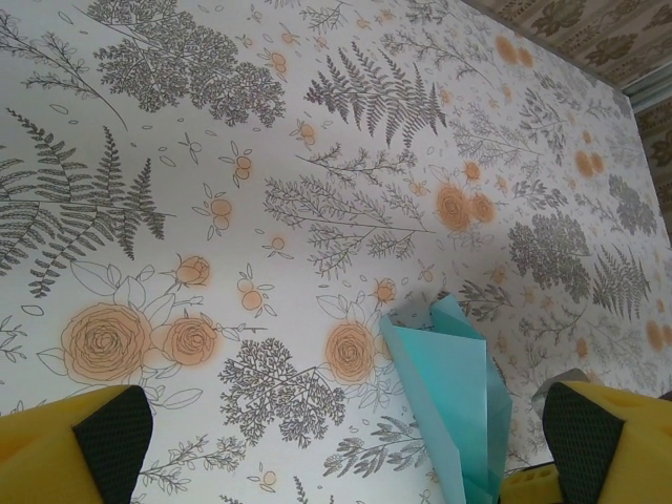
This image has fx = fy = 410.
How far are point (x=259, y=30) and point (x=118, y=427) from each other in centimeters? No need to be exact.
Answer: 31 cm
How far are point (x=398, y=279) and point (x=593, y=281) from each other in centimeters? No need to be exact.
Answer: 30 cm
How far are point (x=319, y=65) and point (x=72, y=308) from each other in centimeters? No need to be exact.
Answer: 25 cm
Work out whether point (x=629, y=30) or point (x=398, y=279) is the more distant one.
Answer: point (x=629, y=30)
Give me the range from the camera to point (x=259, y=30). Report lengths in centimeters. No need to be exact.
Answer: 31 cm
How far does the camera sit from point (x=118, y=427) in centimeters? No need to be exact.
Answer: 8 cm
